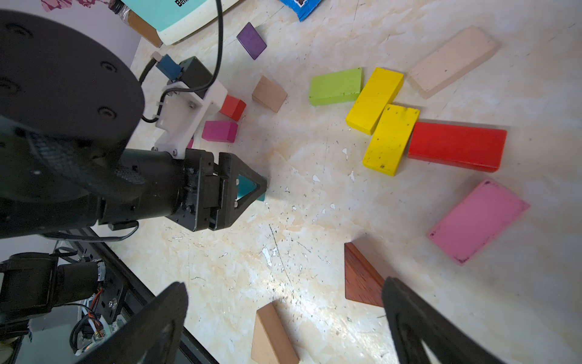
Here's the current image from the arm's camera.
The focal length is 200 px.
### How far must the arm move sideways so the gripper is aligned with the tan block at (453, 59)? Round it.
right by 15 cm

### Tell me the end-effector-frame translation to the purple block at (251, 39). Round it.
left by 5 cm, up by 12 cm, forward by 32 cm

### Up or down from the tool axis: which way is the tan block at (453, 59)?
up

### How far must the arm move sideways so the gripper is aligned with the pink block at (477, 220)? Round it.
right by 14 cm

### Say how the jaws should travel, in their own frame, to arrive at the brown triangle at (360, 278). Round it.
right by 6 cm, down by 6 cm, forward by 5 cm

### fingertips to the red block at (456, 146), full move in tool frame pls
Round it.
right by 14 cm, up by 3 cm, forward by 10 cm

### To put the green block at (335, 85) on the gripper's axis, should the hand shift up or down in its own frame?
up

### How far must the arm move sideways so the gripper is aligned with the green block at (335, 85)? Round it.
right by 6 cm

